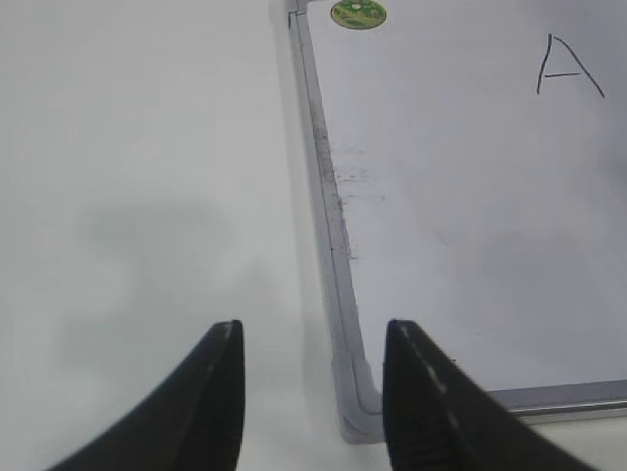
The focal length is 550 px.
How far is point (305, 230) from where the picture was taken in cm?
=> About 38.8 centimetres.
What's the distance from my viewpoint to point (330, 183) in cm?
=> About 40.2 centimetres.
Which is the closer of the two, point (487, 355) or point (263, 209)?
=> Point (487, 355).
